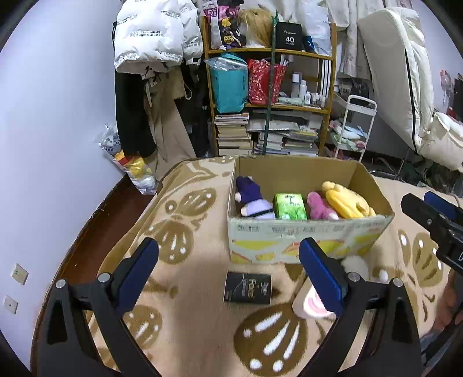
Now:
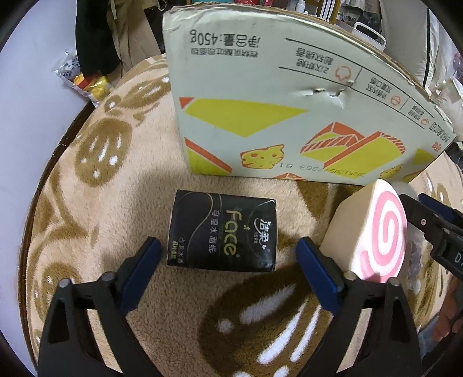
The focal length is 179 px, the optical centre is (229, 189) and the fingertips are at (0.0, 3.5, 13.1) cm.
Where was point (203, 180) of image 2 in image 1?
[238, 265]
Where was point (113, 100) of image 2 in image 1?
[171, 203]
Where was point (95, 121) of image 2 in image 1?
[162, 219]
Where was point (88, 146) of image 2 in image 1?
[161, 237]
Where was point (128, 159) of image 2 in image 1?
[193, 251]
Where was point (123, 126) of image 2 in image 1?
[185, 229]
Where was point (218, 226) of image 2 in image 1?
[246, 286]
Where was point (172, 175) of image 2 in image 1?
[222, 263]
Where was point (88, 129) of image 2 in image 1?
[158, 225]
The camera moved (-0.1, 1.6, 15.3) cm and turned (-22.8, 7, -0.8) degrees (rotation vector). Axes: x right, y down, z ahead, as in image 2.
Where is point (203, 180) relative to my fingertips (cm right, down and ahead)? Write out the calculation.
Match in image 1: (238, 265)
Lens distortion: too large to triangulate
Depth ~ 13.7 cm
Right of the camera = (x - centre x) * depth / focal length = (203 - 229) * 13.7 / 179 = -2.0 cm
Down from the camera = (y - centre y) * depth / focal length = (180 - 189) * 13.7 / 179 = -0.7 cm
Offset = (right, down, depth) - fingertips = (-2.0, -0.7, 13.7) - (0.0, 3.5, 13.1) = (-2.0, -4.2, 0.6) cm
Between the fingers? no
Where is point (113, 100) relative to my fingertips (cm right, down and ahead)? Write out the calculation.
Match in image 1: (171, 203)
Lens distortion: too large to triangulate
Depth ~ 20.7 cm
Right of the camera ~ -17.8 cm
Down from the camera ~ -13.6 cm
Offset = (right, down, depth) - fingertips = (-17.8, -13.6, 20.7) - (0.0, 3.5, 13.1) = (-17.8, -17.1, 7.6) cm
Between the fingers? no
